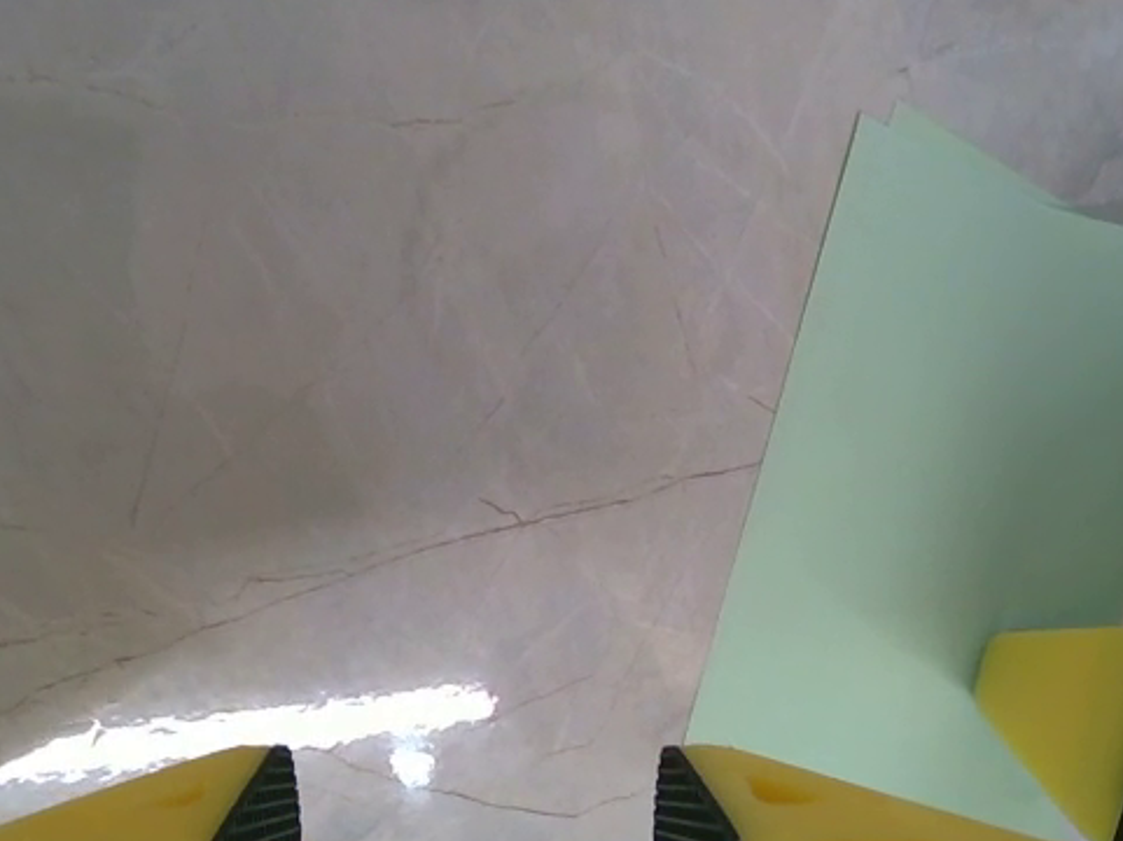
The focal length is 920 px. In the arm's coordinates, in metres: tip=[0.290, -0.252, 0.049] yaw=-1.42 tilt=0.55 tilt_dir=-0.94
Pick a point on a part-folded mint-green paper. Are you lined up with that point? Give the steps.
Part-folded mint-green paper: pixel (998, 358)
Spot straight below the gripper: (356, 669)
Offset right in the image ~ 0.123 m
Offset up in the image ~ 0.034 m
Image right, in the arm's axes = (cos(yaw), sin(yaw)) = (cos(-1.42), sin(-1.42)) = (0.150, -0.989)
Image up, in the arm's axes = (-sin(yaw), cos(yaw)) = (0.989, 0.150)
Move = offset right * image right + offset up * image up = 0.123 * (0.150, -0.989) + 0.034 * (0.989, 0.150) = (0.052, -0.117) m
Goal = tip + move = (0.290, -0.252) + (0.052, -0.117) = (0.342, -0.369) m
Length of the move = sqrt(0.052**2 + (-0.117)**2) = 0.128 m
Lined up (within 0.02 m)? 0.128 >= 0.02, so no
